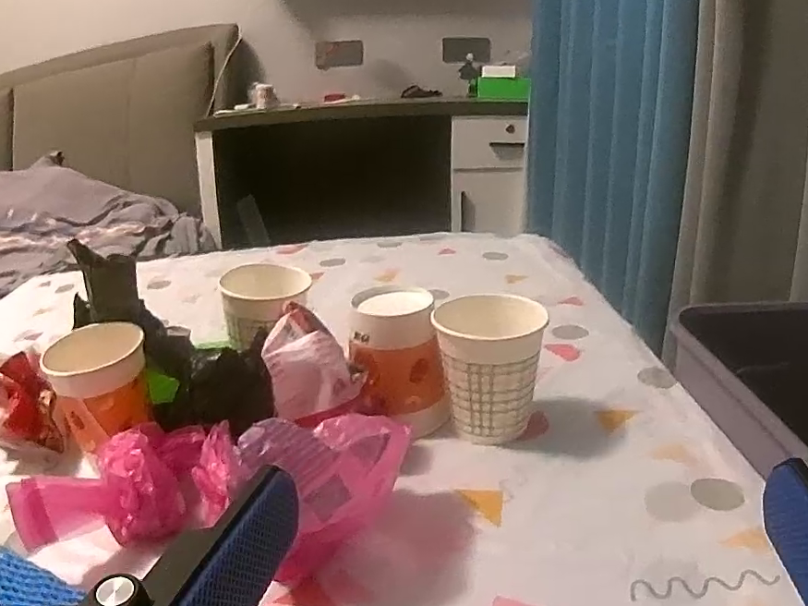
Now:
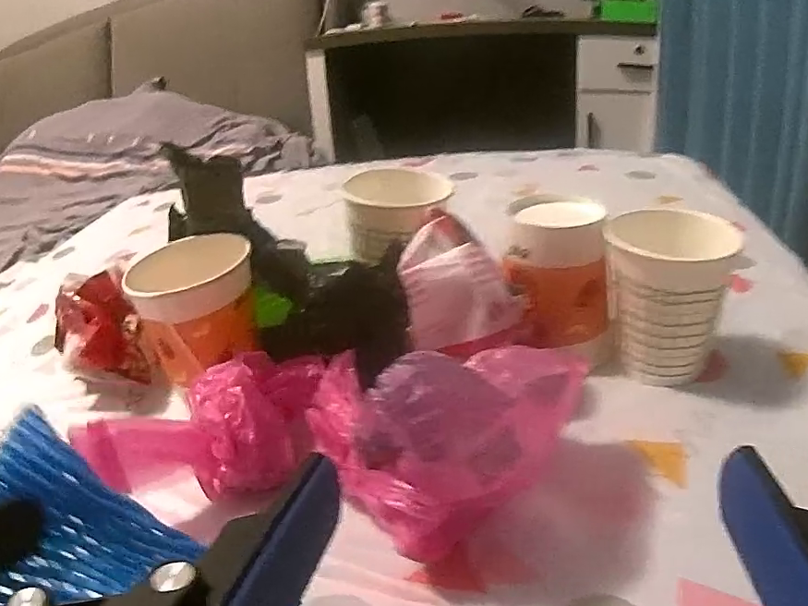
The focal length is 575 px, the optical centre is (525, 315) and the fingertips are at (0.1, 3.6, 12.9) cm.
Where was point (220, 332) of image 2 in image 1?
[121, 406]
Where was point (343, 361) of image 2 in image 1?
[219, 430]
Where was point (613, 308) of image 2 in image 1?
[445, 380]
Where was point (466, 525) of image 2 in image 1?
[317, 557]
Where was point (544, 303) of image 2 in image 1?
[384, 379]
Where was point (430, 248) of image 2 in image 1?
[287, 336]
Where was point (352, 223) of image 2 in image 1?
[227, 312]
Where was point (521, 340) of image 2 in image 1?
[362, 409]
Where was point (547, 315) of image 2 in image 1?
[387, 389]
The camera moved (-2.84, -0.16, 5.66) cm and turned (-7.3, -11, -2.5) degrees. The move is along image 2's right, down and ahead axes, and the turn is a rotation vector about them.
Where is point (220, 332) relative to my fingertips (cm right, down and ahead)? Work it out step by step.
Match in image 1: (121, 406)
Lens distortion: too large to triangulate
Depth by eye ≈ 25.7 cm
Right of the camera ≈ -15.2 cm
Down from the camera ≈ 0.8 cm
Offset = (right, down, depth) - fingertips = (-15.2, 0.8, 25.7) - (0.1, 3.6, 12.9) = (-15.3, -2.8, 12.8) cm
Between the fingers? no
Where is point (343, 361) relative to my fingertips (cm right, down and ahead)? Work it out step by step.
Match in image 1: (219, 430)
Lens distortion: too large to triangulate
Depth by eye ≈ 25.3 cm
Right of the camera ≈ -8.3 cm
Down from the camera ≈ 2.1 cm
Offset = (right, down, depth) - fingertips = (-8.3, 2.1, 25.3) - (0.1, 3.6, 12.9) = (-8.4, -1.5, 12.4) cm
Between the fingers? no
